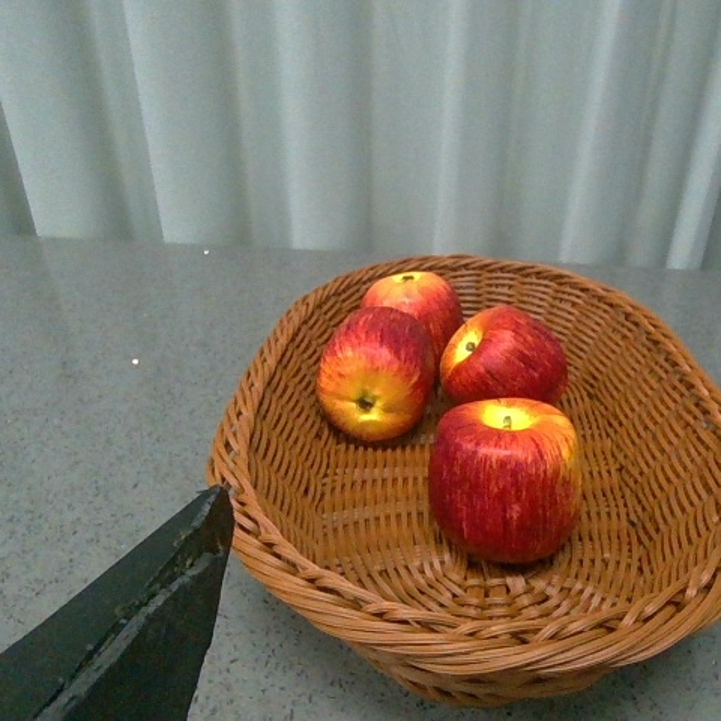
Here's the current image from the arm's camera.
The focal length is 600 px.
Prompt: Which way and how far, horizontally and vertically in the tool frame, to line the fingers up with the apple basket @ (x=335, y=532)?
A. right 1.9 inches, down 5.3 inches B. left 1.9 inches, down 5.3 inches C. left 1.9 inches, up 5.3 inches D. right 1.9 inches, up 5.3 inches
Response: B. left 1.9 inches, down 5.3 inches

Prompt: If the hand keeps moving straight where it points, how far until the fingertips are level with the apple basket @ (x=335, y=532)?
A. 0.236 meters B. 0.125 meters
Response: B. 0.125 meters

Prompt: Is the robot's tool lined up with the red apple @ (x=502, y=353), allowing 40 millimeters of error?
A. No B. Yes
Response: A. No

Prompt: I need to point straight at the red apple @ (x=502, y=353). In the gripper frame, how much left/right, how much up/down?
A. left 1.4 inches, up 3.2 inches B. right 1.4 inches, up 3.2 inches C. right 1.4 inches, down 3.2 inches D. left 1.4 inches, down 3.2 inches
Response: C. right 1.4 inches, down 3.2 inches

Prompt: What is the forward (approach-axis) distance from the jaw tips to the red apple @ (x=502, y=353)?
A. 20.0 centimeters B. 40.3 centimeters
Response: A. 20.0 centimeters

